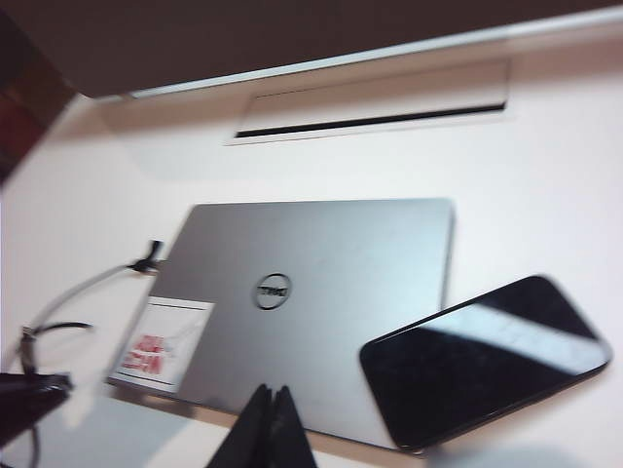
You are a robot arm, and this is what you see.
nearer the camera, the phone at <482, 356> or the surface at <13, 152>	The phone at <482, 356>
